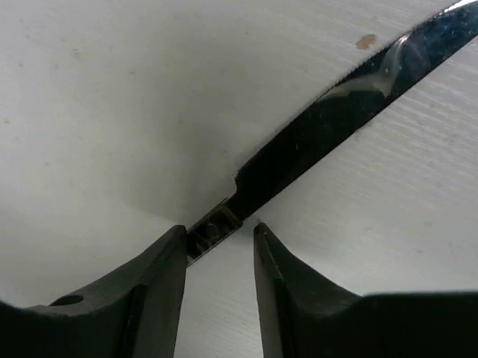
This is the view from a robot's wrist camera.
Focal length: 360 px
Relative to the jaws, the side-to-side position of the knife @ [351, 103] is 4.5 cm to the right.
